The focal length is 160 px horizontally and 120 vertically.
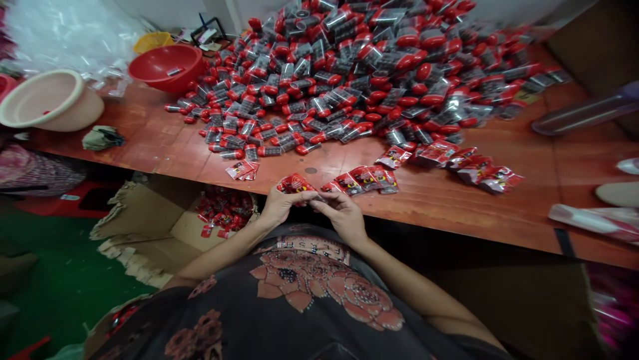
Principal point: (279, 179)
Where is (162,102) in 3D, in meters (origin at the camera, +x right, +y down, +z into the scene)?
(-0.459, -0.402, 0.614)

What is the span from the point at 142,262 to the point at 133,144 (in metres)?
0.543

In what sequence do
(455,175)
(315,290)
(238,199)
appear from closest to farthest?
1. (315,290)
2. (455,175)
3. (238,199)

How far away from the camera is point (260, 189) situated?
43.3cm

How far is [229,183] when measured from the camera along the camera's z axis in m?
0.457

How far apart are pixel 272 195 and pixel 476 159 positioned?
48.0 centimetres

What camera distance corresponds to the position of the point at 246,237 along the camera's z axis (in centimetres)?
28.8

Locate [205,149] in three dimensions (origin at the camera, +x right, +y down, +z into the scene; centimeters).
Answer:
(-24.3, -13.2, 51.0)

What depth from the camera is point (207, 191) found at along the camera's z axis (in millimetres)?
861

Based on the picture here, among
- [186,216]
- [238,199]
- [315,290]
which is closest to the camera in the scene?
[315,290]

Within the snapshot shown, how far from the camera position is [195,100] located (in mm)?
551

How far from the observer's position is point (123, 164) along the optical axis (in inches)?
21.65

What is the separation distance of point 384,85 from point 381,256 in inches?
19.21

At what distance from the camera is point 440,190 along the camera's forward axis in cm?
37.6

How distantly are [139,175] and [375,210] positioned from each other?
0.879 m

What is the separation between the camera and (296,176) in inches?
11.30

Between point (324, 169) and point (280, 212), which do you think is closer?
point (280, 212)

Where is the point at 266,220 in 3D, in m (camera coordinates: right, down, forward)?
(-0.024, 0.098, 0.287)

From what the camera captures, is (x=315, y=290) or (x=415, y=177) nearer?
(x=315, y=290)

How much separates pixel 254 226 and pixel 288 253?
82mm

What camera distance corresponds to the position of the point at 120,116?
0.624 meters

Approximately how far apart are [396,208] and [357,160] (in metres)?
0.180

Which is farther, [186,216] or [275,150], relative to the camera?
[186,216]
